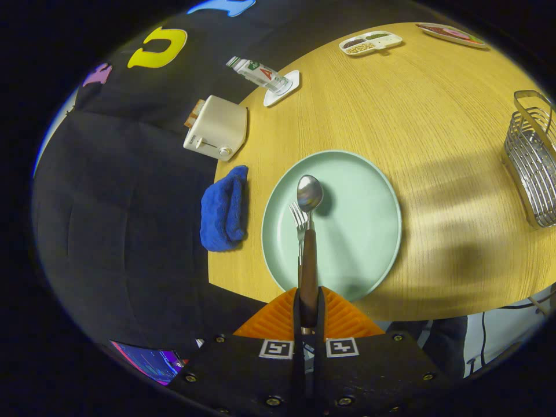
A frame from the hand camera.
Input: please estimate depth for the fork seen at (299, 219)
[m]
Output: 0.24 m
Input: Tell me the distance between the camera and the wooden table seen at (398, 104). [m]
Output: 0.17 m
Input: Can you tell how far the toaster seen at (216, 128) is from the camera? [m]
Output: 0.41 m
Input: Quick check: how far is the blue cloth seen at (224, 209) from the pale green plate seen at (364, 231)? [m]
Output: 0.27 m
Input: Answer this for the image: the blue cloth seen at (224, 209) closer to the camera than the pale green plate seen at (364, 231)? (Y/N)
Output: N
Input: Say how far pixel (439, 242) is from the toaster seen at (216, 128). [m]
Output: 0.49 m
